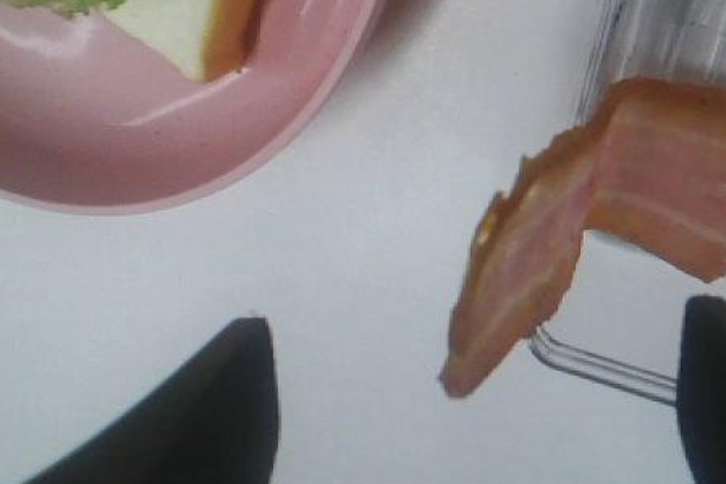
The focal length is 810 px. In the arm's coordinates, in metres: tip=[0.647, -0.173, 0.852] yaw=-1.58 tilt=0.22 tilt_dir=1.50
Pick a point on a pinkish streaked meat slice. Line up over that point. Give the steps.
Pinkish streaked meat slice: at (657, 186)
Going straight down, the gripper lands at: (473, 340)
Error right in the image ≈ 0.030 m
Error up in the image ≈ -0.005 m (measured in the arm's xy plane; from this camera angle, the point appears above the landing spot)
Image right, in the arm's axes = (cos(yaw), sin(yaw)) = (cos(-1.58), sin(-1.58)) = (-0.009, -1.000)
Image up, in the arm's axes = (-sin(yaw), cos(yaw)) = (1.000, -0.009)
Move = error right · image right + error up · image up = 0.030 · (-0.009, -1.000) + (-0.005) · (1.000, -0.009) = (-0.005, -0.030) m
Goal = tip + move = (0.647, -0.173) + (-0.005, -0.030) = (0.642, -0.203) m
Distance to move = √((-0.005)² + (-0.030)²) = 0.030 m
Lined up to begin with (within 0.02 m)? 0.030 ≥ 0.02, so no
